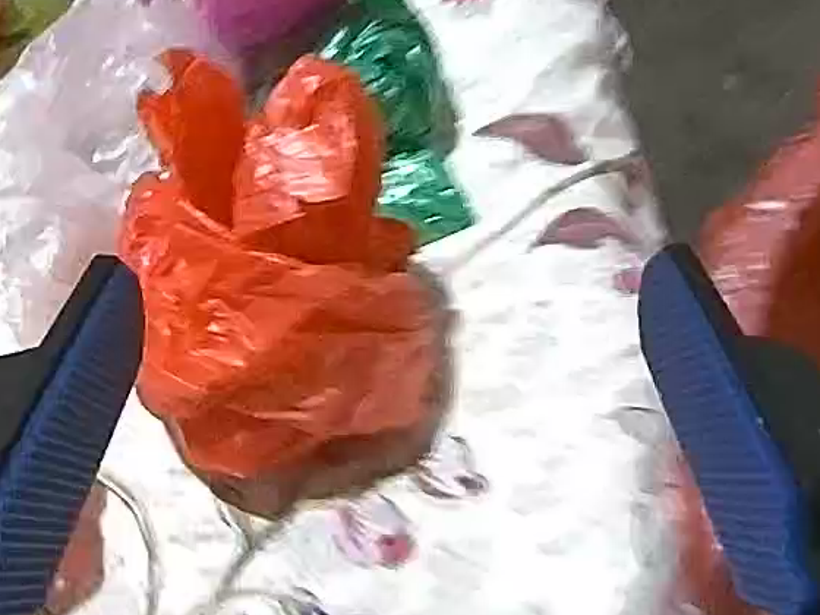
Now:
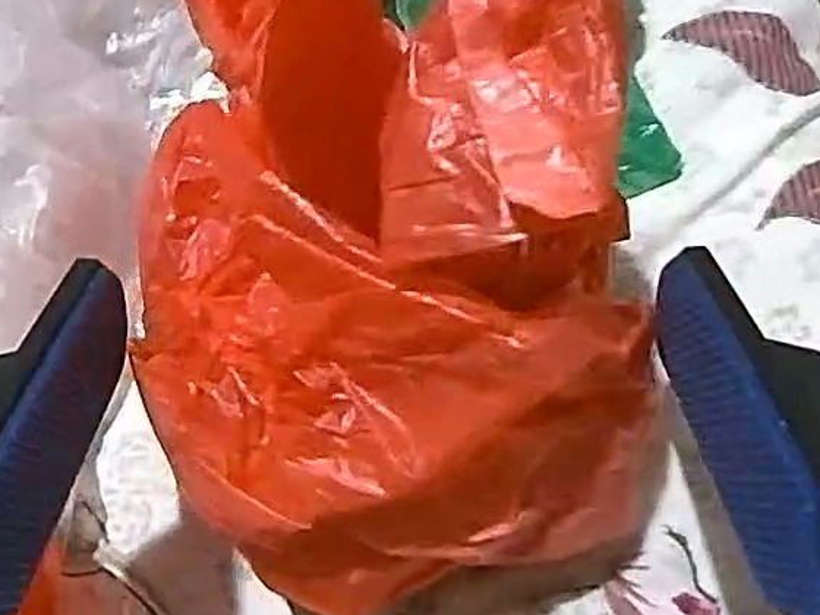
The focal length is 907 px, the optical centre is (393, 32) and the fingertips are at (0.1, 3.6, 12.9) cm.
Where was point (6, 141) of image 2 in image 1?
[32, 212]
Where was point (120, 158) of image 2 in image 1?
[104, 224]
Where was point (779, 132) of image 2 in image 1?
[547, 191]
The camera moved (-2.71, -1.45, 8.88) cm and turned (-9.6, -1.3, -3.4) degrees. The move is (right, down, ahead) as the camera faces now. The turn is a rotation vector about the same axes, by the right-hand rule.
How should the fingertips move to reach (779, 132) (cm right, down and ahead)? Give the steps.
Same point in image 1: (547, 191)
Lens distortion: too large to triangulate
Depth by eye: about 16.4 cm
Right of the camera: about 7.5 cm
Down from the camera: about 1.9 cm
From the fingertips = (right, down, depth) - fingertips = (7.5, 1.9, 16.4) - (0.1, 3.6, 12.9) = (7.4, -1.7, 3.5) cm
Would the fingertips close on that exact spot? no
